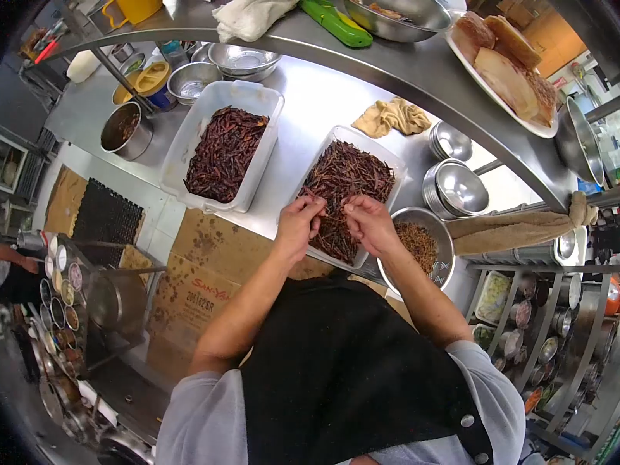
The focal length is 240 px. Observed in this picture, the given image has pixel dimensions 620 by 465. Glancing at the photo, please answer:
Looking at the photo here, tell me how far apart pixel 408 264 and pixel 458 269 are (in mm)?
1572

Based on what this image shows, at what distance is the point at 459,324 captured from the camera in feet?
1.247

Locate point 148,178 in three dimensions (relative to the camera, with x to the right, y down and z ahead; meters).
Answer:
(-0.667, -0.218, 0.796)

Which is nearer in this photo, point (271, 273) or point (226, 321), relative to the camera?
point (226, 321)

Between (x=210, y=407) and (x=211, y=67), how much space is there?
903mm

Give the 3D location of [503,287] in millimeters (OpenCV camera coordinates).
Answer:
(1340, 391, 1217)

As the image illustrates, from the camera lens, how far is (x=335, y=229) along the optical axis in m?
0.658

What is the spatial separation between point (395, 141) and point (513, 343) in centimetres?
136.1

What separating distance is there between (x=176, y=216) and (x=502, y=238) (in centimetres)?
184.7

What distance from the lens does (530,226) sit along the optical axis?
0.322 m

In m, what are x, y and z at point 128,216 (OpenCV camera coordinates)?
(-1.574, -0.139, 1.606)

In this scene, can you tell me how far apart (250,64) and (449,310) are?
918 mm

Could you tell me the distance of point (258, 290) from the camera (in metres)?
0.415

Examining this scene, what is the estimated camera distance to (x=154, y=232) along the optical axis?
5.231ft

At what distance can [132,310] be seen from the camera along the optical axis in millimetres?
1422

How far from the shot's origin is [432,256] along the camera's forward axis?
25.54 inches

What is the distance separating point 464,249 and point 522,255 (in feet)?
2.779

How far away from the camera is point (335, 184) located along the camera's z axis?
0.662 meters

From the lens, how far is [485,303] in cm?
124.9
